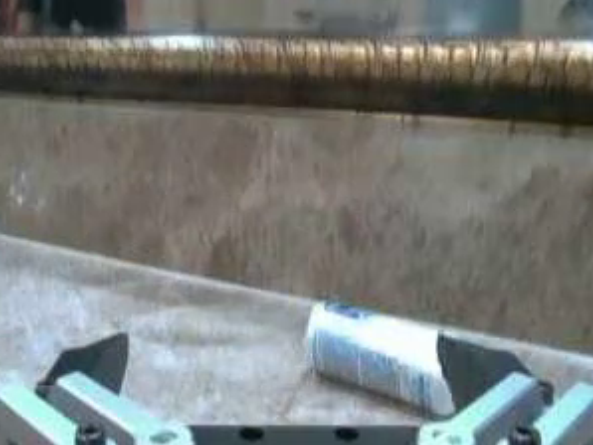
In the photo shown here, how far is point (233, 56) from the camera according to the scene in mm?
556

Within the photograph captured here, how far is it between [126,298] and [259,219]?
0.451 ft

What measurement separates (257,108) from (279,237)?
0.090m

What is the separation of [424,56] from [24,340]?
37.1cm

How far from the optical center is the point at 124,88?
622 millimetres

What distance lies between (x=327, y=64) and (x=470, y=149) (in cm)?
12.3

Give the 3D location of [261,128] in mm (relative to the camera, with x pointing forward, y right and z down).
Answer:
(575, -32, -64)

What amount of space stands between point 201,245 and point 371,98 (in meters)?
0.202

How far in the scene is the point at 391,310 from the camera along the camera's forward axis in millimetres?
560

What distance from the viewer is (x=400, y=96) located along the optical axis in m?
0.518

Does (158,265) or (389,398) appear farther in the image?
(158,265)

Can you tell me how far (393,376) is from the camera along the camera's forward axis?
0.453 m

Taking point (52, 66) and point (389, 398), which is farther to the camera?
point (52, 66)

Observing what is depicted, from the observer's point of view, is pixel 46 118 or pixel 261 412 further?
pixel 46 118

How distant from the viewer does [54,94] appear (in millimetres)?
663

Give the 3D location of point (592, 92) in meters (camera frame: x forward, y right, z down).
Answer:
(0.458, 0.204, -0.069)

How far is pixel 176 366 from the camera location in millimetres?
506

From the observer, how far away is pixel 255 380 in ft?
1.601

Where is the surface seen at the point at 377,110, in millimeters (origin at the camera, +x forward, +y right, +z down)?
(531, 65, -70)

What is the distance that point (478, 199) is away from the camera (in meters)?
0.513

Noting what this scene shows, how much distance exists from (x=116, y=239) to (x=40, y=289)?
8.5cm
